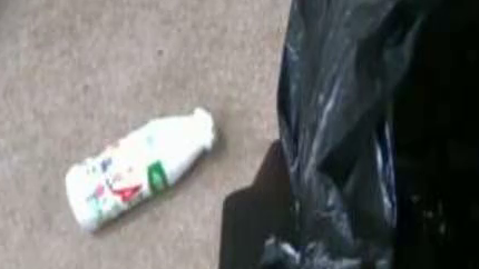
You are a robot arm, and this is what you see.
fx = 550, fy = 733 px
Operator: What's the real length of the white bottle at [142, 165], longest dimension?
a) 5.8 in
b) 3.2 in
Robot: a)
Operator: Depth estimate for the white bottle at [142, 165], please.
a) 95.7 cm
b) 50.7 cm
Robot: b)
